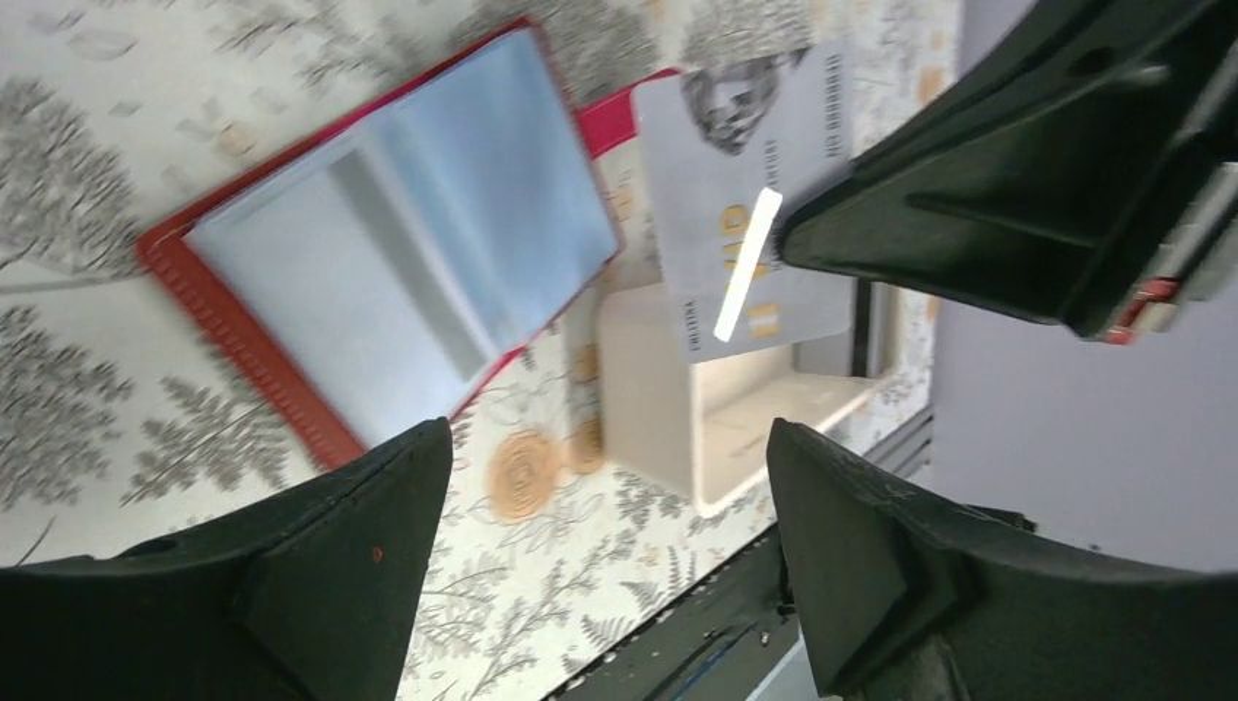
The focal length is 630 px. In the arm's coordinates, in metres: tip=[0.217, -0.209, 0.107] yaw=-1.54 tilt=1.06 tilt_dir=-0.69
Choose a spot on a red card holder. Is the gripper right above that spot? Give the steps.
Red card holder: pixel (170, 259)
Where the gripper would land: (402, 384)
Gap right in the image: about -0.061 m
Gap up in the image: about 0.042 m
Image right, in the arm's axes = (cos(yaw), sin(yaw)) = (cos(-1.54), sin(-1.54)) = (0.031, -1.000)
Image up, in the arm's axes = (-sin(yaw), cos(yaw)) = (1.000, 0.031)
Move = gap right * image right + gap up * image up = -0.061 * (0.031, -1.000) + 0.042 * (1.000, 0.031) = (0.040, 0.062) m
New position = tip + move = (0.217, -0.209) + (0.040, 0.062) = (0.257, -0.147) m
Distance to move = sqrt(0.040^2 + 0.062^2) = 0.074 m
Lined up (within 0.02 m)? 0.074 >= 0.02, so no
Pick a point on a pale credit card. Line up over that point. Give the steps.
Pale credit card: pixel (745, 123)
Where the gripper would land: (402, 384)
Gap right in the image: about 0.034 m
Gap up in the image: about 0.075 m
Image right, in the arm's axes = (cos(yaw), sin(yaw)) = (cos(-1.54), sin(-1.54)) = (0.031, -1.000)
Image up, in the arm's axes = (-sin(yaw), cos(yaw)) = (1.000, 0.031)
Move = gap right * image right + gap up * image up = 0.034 * (0.031, -1.000) + 0.075 * (1.000, 0.031) = (0.076, -0.032) m
New position = tip + move = (0.217, -0.209) + (0.076, -0.032) = (0.293, -0.241) m
Distance to move = sqrt(0.076^2 + (-0.032)^2) = 0.082 m
Already lined up (within 0.02 m)? 0.082 >= 0.02, so no
